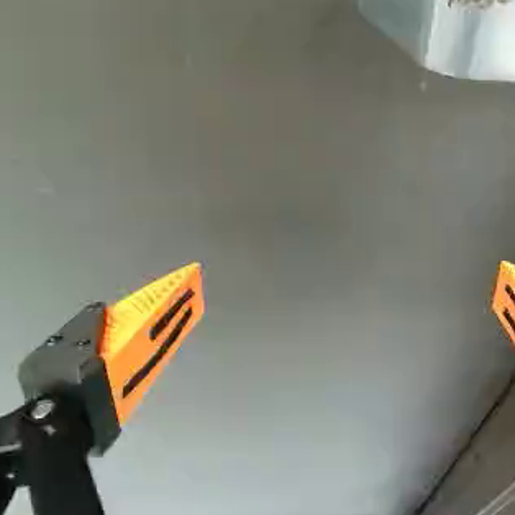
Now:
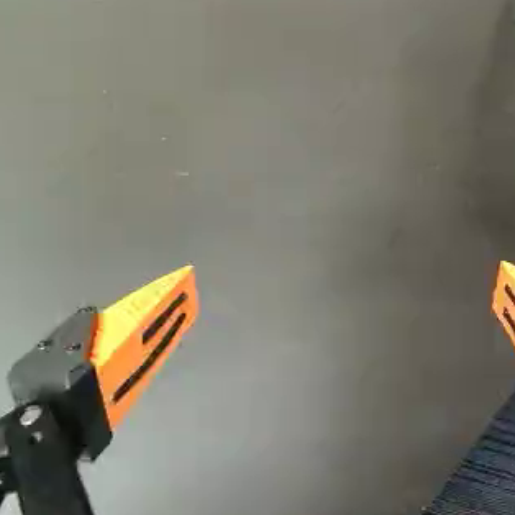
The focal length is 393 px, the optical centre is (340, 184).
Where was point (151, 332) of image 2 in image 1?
on the gripper
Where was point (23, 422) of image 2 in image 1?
on the gripper
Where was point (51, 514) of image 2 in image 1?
on the gripper
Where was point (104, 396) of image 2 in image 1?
on the gripper
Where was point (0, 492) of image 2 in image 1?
on the gripper
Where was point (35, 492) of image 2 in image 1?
on the gripper
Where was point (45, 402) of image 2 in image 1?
on the gripper
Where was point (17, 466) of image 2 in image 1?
on the gripper
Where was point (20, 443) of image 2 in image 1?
on the gripper
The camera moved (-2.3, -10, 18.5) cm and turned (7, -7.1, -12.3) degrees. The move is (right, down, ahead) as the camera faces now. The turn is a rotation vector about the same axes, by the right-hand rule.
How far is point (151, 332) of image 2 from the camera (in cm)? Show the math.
In image 1: it moves with the camera, so can't triangulate
Depth ≈ 14.4 cm
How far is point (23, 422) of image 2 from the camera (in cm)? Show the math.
In image 1: it moves with the camera, so can't triangulate
Depth ≈ 9.9 cm
